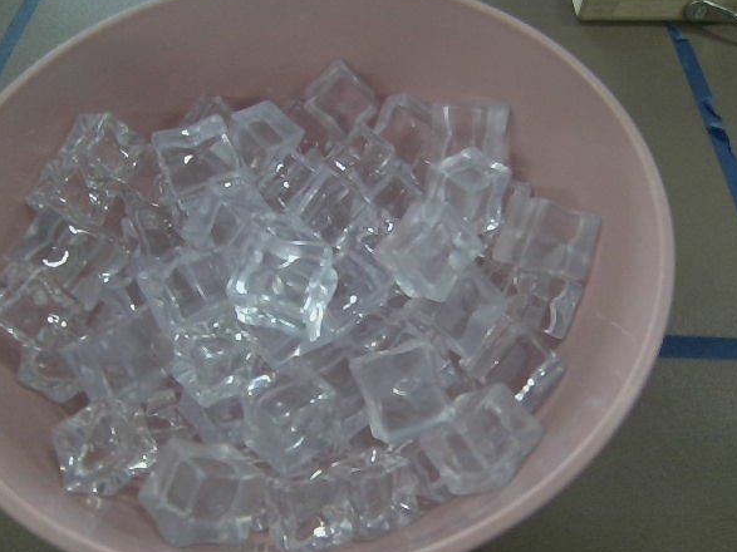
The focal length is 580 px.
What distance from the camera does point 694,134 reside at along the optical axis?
0.304 metres

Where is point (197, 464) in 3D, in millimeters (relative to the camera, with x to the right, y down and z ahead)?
(-47, 52, 158)

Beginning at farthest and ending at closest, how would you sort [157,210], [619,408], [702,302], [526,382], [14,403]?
[702,302] > [157,210] > [526,382] > [14,403] > [619,408]

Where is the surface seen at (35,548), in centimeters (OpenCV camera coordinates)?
(-11.5, 9.5, 19.8)

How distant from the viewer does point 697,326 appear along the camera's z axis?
245 mm

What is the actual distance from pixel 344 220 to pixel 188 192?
0.179ft

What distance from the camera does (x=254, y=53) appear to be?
0.753ft

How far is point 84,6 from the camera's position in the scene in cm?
36.4

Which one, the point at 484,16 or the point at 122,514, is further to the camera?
the point at 484,16

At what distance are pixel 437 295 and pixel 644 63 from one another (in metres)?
0.238

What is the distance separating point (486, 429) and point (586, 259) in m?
0.064

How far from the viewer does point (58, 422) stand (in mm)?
162

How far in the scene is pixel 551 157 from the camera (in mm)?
204

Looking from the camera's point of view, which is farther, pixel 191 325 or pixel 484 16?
pixel 484 16

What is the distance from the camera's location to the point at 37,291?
174 mm

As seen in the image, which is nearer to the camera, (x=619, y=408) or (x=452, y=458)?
(x=619, y=408)

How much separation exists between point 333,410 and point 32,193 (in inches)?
4.75

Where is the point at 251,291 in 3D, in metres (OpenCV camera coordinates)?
(-0.034, 0.005, 0.171)

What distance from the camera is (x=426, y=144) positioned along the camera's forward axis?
8.87 inches

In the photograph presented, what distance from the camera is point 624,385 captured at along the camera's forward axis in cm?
13.0

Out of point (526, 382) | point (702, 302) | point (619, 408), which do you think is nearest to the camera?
point (619, 408)

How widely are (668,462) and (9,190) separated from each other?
0.246 metres
